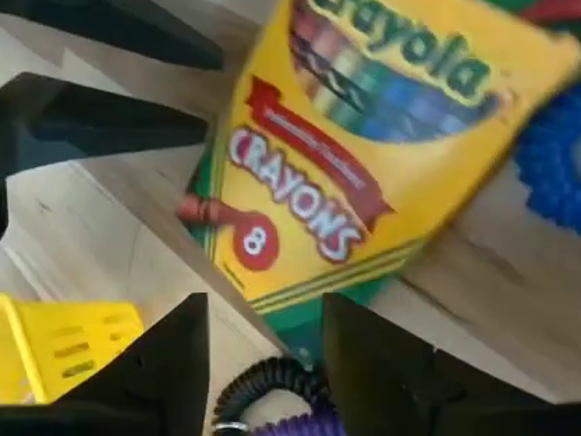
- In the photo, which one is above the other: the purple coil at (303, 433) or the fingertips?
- the fingertips
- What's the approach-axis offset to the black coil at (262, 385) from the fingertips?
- around 2.6 cm
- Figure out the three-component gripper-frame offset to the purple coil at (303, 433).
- 1.0 cm right, 4.4 cm down, 0.5 cm forward
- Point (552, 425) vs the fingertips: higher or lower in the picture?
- lower
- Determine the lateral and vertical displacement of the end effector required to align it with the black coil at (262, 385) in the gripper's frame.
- 0.0 cm left, 4.4 cm down
